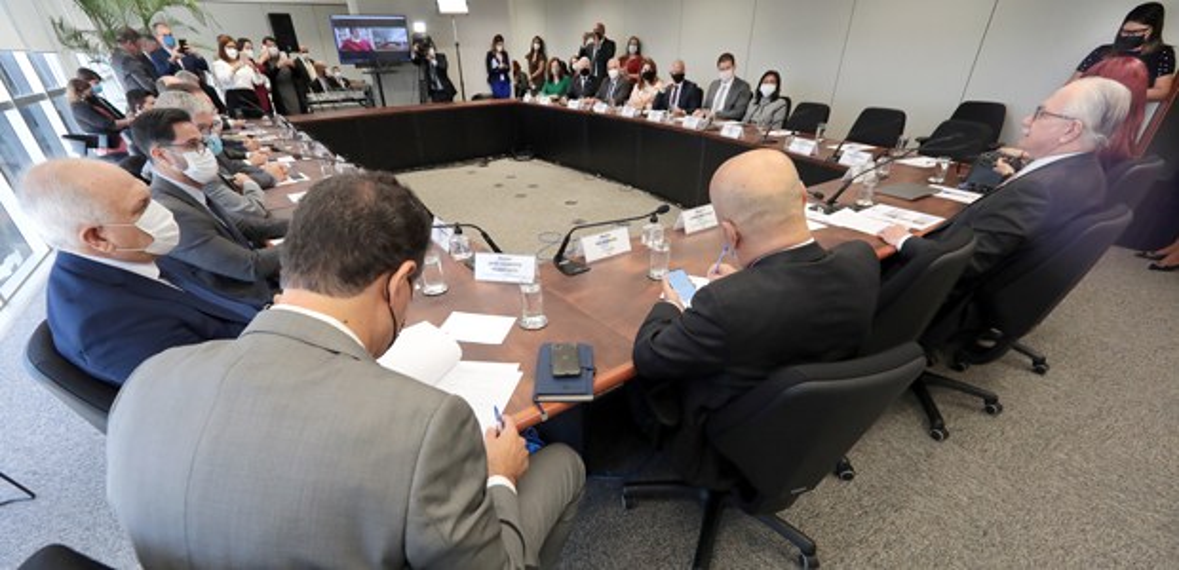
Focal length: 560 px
Along the camera's viewing axis, the document on table located at 453,371 is 1.29 metres out.
Along the camera's viewing axis, the gooseneck microphone located at 582,266 is 1.77 metres out.
Along the camera's viewing axis, the man wearing white face mask located at 116,270 is 1.31 metres out.
Along the camera's viewing axis, the spot at 885,475 is 1.73 metres out.
Along the camera's viewing axis, the spot at 128,213 is 1.35 metres out.
Along the camera's viewing axis, the spot at 769,206 is 1.21 metres out.
